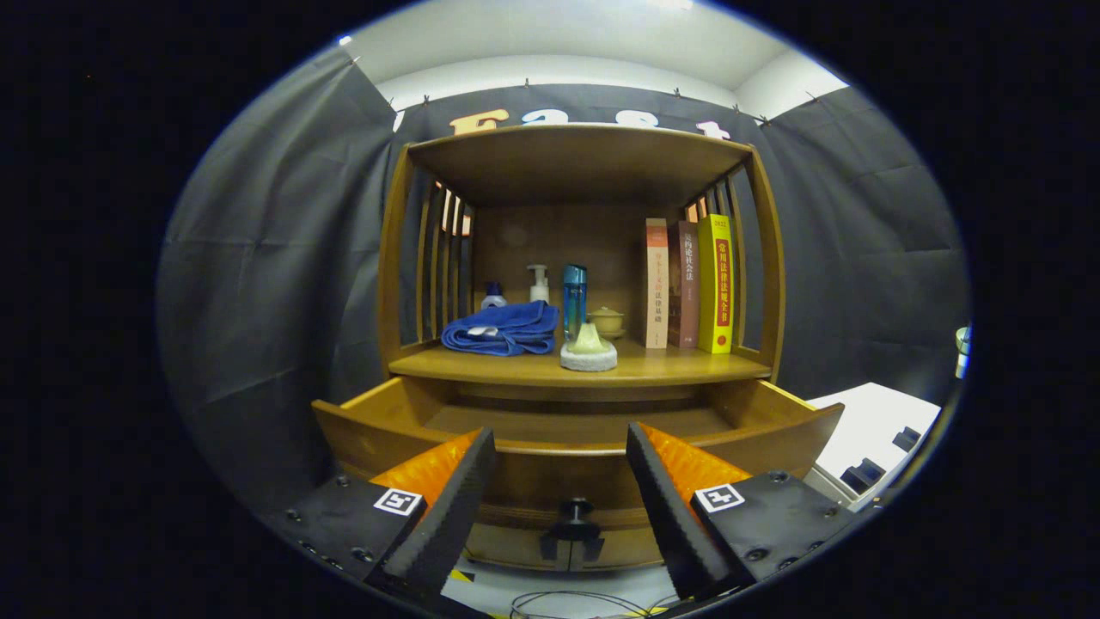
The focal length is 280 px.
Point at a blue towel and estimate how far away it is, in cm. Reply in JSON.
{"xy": [525, 323], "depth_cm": 47.5}
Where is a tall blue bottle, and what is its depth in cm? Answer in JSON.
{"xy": [574, 273], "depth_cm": 62.3}
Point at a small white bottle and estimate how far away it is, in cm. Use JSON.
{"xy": [540, 291], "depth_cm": 66.2}
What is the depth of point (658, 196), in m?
0.588
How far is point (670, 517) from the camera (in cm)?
6.1
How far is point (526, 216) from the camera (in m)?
0.693
